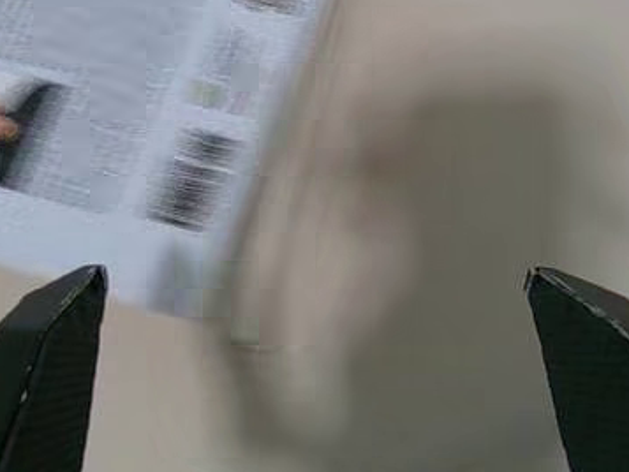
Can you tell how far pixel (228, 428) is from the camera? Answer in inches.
6.9
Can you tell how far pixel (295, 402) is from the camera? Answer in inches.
6.8
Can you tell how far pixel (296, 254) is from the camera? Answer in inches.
7.0
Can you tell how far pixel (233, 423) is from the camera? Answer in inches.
6.9
